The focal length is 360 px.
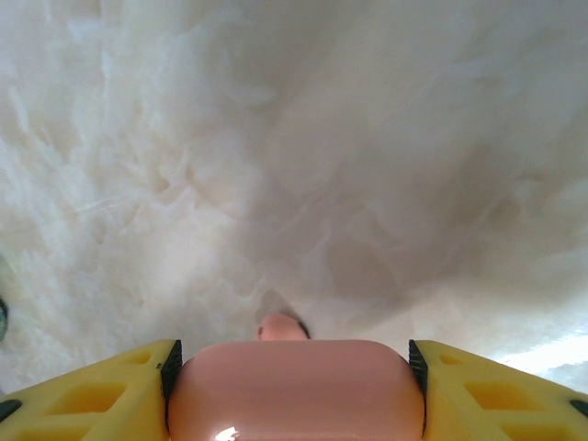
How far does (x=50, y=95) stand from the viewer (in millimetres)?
190

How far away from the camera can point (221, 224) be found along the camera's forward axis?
0.153m

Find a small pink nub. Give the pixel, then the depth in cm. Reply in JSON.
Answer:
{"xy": [280, 327], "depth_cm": 14.0}

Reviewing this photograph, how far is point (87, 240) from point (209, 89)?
0.479ft

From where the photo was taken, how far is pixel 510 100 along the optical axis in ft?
0.280

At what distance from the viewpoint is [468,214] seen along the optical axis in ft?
0.325

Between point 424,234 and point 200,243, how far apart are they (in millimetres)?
100

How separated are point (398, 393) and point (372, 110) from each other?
0.074m

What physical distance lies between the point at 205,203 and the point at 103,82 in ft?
0.246

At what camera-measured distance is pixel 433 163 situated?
9.9 centimetres

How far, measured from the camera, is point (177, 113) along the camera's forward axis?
0.476 ft

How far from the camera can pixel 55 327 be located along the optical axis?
31.0 cm

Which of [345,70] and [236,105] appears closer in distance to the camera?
[345,70]

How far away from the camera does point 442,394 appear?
0.225ft

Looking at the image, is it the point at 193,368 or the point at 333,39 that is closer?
the point at 193,368

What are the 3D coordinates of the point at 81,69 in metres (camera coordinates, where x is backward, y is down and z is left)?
(-0.169, -0.073, 0.100)

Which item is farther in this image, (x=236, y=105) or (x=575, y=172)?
(x=236, y=105)

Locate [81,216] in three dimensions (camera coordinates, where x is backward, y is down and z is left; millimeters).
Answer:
(-217, -5, 129)
